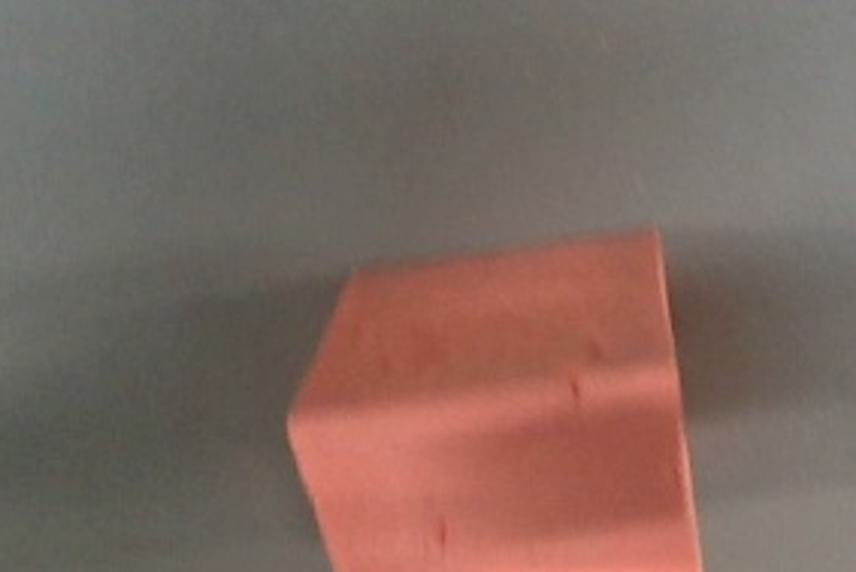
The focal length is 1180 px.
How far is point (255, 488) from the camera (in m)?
0.261
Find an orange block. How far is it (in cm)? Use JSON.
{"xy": [512, 476], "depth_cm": 19.0}
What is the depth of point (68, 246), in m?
0.239
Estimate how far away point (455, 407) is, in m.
0.187
